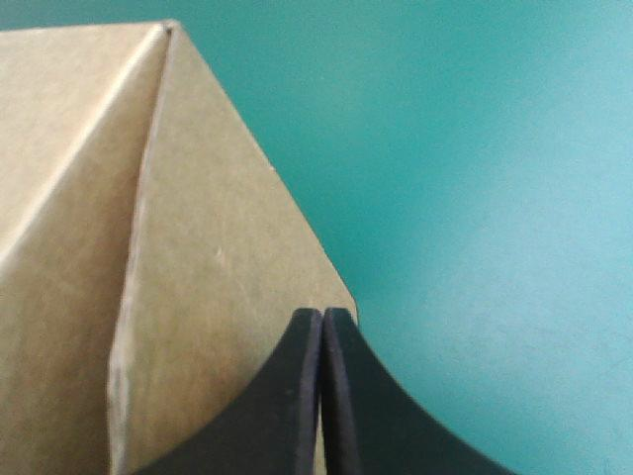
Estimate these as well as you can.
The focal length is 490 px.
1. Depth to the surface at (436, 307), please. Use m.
0.250
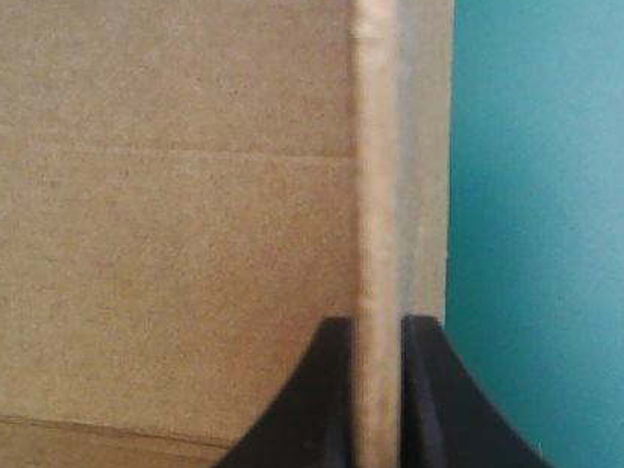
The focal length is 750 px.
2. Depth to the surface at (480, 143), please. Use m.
0.343
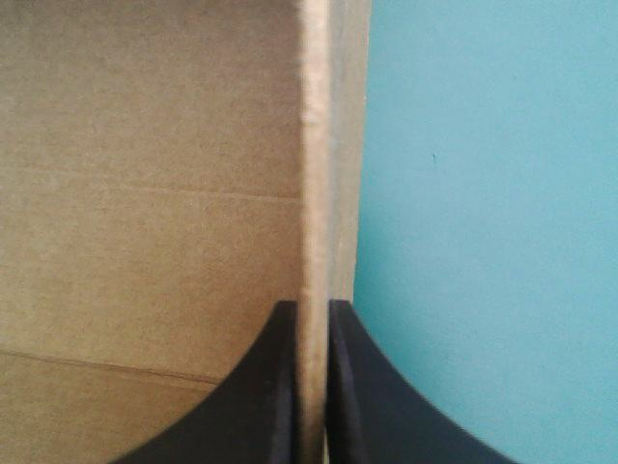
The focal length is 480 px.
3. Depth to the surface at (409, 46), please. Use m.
0.400
